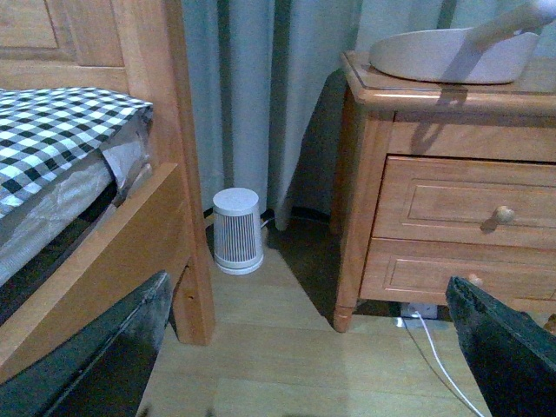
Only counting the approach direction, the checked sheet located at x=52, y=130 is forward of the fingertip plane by 8.8 in.
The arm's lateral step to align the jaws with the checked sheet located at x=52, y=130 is 8.2 in left.
